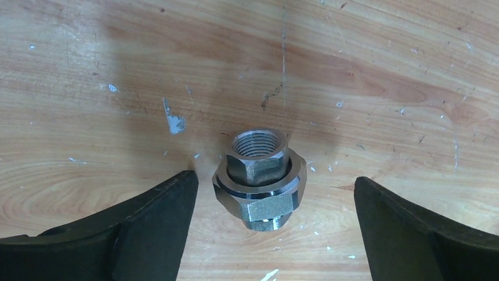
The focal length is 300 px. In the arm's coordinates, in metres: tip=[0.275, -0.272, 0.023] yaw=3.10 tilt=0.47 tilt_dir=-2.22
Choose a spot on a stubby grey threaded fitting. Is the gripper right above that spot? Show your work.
Stubby grey threaded fitting: at (259, 180)
Where the gripper would land: (274, 182)
Offset right in the picture: about -0.011 m
Offset up in the picture: about 0.015 m
Picture right, in the arm's axes = (cos(yaw), sin(yaw)) = (cos(3.10), sin(3.10)) = (-0.999, 0.042)
Picture up, in the arm's axes = (-sin(yaw), cos(yaw)) = (-0.042, -0.999)
Move = offset right * picture right + offset up * picture up = -0.011 * (-0.999, 0.042) + 0.015 * (-0.042, -0.999) = (0.010, -0.015) m
Target = tip + move = (0.275, -0.272) + (0.010, -0.015) = (0.285, -0.287) m
Length of the move = sqrt(0.010^2 + (-0.015)^2) = 0.018 m
Lined up (within 0.02 m)? 0.018 < 0.02, so yes
